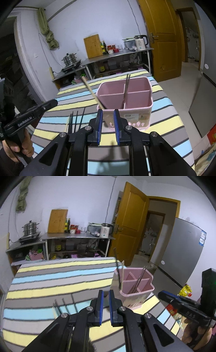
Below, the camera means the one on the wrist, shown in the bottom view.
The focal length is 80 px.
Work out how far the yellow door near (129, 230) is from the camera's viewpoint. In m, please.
1.550 m
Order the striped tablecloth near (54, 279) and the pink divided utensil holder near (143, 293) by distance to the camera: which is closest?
The pink divided utensil holder
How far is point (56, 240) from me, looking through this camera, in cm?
117.1 cm
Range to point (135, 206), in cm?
124.4 cm
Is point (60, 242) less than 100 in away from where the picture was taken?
Yes
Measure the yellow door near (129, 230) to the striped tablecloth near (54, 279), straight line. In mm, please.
1665 mm
